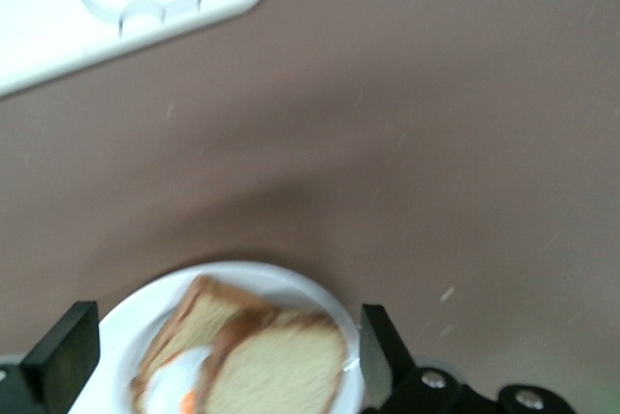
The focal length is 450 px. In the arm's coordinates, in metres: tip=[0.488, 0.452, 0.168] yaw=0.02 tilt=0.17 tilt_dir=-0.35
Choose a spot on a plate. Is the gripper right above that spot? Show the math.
Plate: at (134, 323)
Going straight down, the gripper lands at: (209, 193)
Gap right in the image ≈ -0.057 m
Gap up in the image ≈ -0.084 m
Image right, in the arm's axes = (cos(yaw), sin(yaw)) = (cos(0.02), sin(0.02)) = (1.000, 0.020)
Image up, in the arm's axes = (-sin(yaw), cos(yaw)) = (-0.020, 1.000)
Move = gap right × image right + gap up × image up = -0.057 × (1.000, 0.020) + (-0.084) × (-0.020, 1.000) = (-0.055, -0.085) m
Goal = tip + move = (0.488, 0.452) + (-0.055, -0.085) = (0.433, 0.367) m
Distance to move = √((-0.055)² + (-0.085)²) = 0.101 m
Lined up (within 0.02 m)? 0.101 ≥ 0.02, so no
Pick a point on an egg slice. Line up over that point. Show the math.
Egg slice: at (172, 386)
Going straight down, the gripper lands at: (209, 193)
Gap right in the image ≈ -0.033 m
Gap up in the image ≈ -0.134 m
Image right, in the arm's axes = (cos(yaw), sin(yaw)) = (cos(0.02), sin(0.02)) = (1.000, 0.020)
Image up, in the arm's axes = (-sin(yaw), cos(yaw)) = (-0.020, 1.000)
Move = gap right × image right + gap up × image up = -0.033 × (1.000, 0.020) + (-0.134) × (-0.020, 1.000) = (-0.030, -0.135) m
Goal = tip + move = (0.488, 0.452) + (-0.030, -0.135) = (0.458, 0.317) m
Distance to move = √((-0.030)² + (-0.135)²) = 0.138 m
Lined up before the move (within 0.02 m)? 0.138 ≥ 0.02, so no
